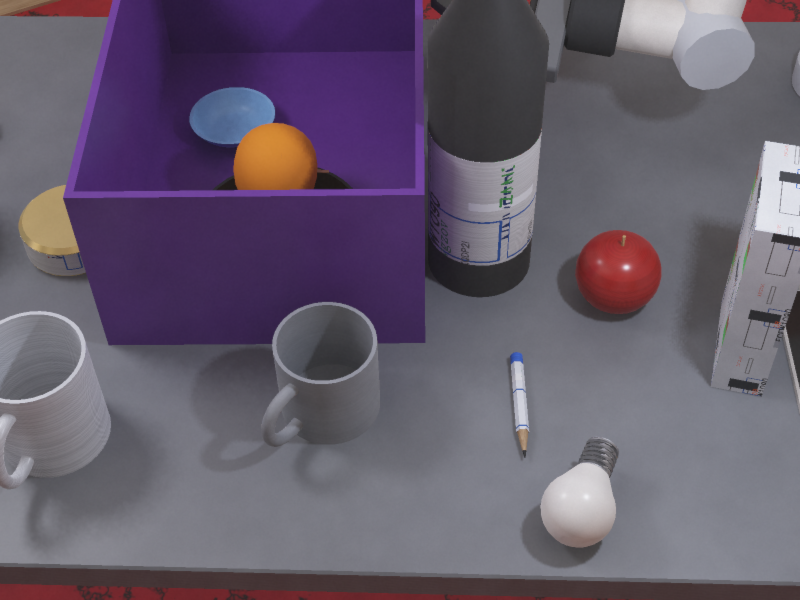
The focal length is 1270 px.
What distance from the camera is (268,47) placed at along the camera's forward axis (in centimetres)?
127.2

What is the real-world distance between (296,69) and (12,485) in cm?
53.4

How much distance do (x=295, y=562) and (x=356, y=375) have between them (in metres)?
0.141

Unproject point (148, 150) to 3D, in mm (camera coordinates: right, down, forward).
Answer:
(-232, -138, 1167)

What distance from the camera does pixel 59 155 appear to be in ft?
3.899

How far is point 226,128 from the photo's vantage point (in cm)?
119.8

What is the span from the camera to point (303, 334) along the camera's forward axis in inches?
38.54

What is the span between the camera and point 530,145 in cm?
95.5

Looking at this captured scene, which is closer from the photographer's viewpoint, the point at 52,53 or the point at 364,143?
the point at 364,143

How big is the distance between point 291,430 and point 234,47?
0.483m

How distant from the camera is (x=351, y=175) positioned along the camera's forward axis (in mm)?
1160

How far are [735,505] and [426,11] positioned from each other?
162.2cm

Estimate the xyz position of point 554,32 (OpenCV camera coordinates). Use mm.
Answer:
(128, -221, 1046)

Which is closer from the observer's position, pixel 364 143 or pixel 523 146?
pixel 523 146

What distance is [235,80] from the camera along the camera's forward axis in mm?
1250

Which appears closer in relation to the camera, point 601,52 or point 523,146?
point 523,146

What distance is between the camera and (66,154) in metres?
1.189

